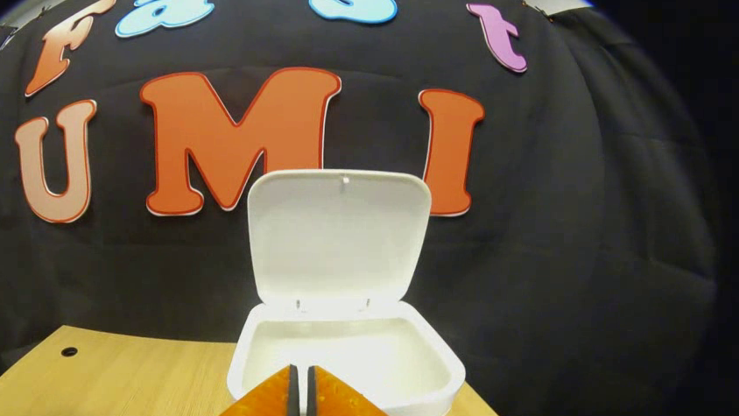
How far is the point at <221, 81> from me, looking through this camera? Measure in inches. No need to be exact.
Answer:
About 15 in.
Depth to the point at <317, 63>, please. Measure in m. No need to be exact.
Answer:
Roughly 0.43 m.
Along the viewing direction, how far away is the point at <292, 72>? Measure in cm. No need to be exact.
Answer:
42 cm or so.
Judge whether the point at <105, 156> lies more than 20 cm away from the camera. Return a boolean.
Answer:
True
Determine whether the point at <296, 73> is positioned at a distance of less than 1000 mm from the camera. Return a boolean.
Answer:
True
